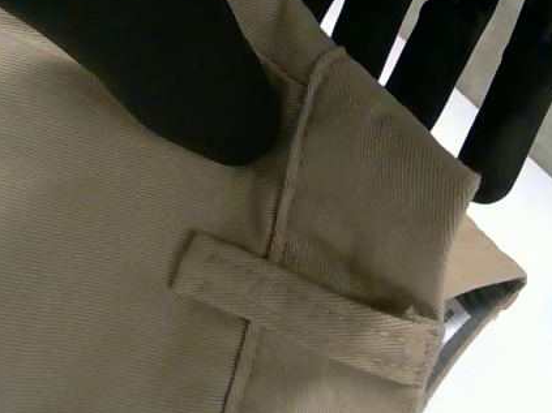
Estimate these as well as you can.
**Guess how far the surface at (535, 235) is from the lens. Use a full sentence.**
The estimated depth of the surface at (535, 235) from the camera is 43.6cm.

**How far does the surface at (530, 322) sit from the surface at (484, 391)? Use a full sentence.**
As the crow flies, the surface at (484, 391) to the surface at (530, 322) is 9.2cm.

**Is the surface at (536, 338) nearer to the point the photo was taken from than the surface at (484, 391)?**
nope

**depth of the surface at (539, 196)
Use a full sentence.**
Relative to the camera, the surface at (539, 196) sits at a depth of 52.4cm.

